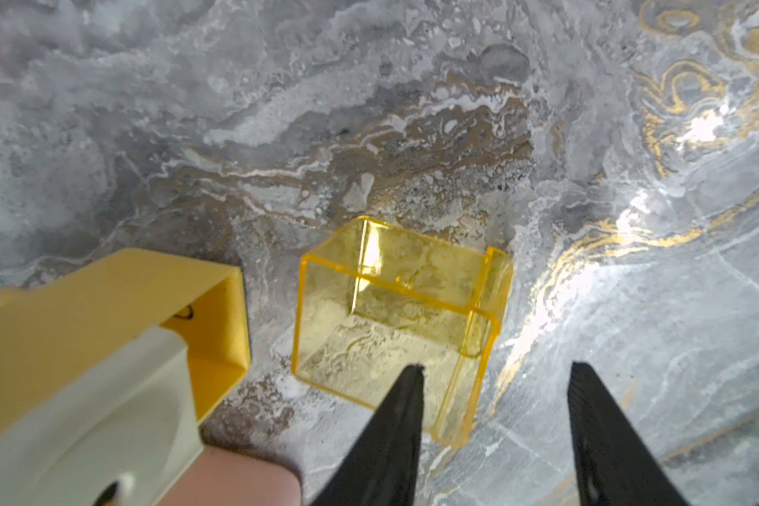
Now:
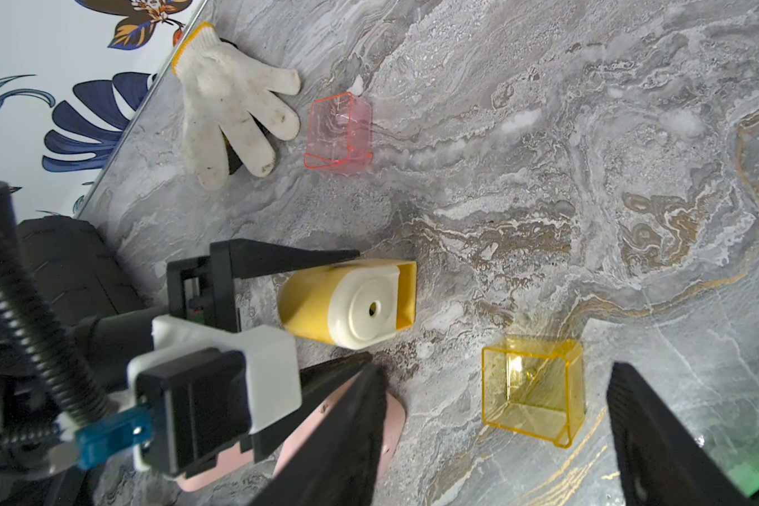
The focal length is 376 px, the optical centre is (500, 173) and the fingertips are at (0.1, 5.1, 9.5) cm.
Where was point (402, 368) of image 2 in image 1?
[265, 418]
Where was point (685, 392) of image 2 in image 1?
out of view
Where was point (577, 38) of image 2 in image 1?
out of view
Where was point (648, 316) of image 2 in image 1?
[700, 238]
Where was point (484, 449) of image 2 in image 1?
[444, 483]
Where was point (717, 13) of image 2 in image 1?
out of view
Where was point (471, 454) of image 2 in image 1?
[426, 493]
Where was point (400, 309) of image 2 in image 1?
[221, 357]
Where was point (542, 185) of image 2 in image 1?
[441, 20]
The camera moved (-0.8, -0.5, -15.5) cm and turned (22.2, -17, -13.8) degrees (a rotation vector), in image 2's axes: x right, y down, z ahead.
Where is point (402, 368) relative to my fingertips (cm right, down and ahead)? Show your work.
In image 1: (265, 418)
Lens distortion: small
Without the rotation = (265, 418) rotated by (-22.2, 17, 13.8) degrees = (271, 553)
Shift in y = 553 - 368 = 185 px
Pixels from centre = 553 - 173 = 380 px
Depth = (focal length · move down - pixels from centre · move ahead) / shift = (376 · (-0.5) - 380 · (-15.5)) / 185 = (-188 - (-5890)) / 185 = 5702 / 185 = 30.8 cm
Right of the camera ≈ -8.0 cm
Down from the camera ≈ 14.9 cm
Offset = (right, down, depth) - fingertips = (-8.0, 14.9, 30.8) - (0.1, 5.1, 9.5) = (-8.1, 9.8, 21.3) cm
Is that point where the fingertips would close? no
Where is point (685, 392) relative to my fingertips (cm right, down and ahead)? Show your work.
In image 1: out of view, so can't triangulate
Depth by eye ≈ 22.2 cm
Right of the camera ≈ 11.0 cm
Down from the camera ≈ 12.1 cm
Offset = (right, down, depth) - fingertips = (11.0, 12.1, 22.2) - (0.1, 5.1, 9.5) = (10.9, 7.0, 12.7) cm
Is that point where the fingertips would close? no
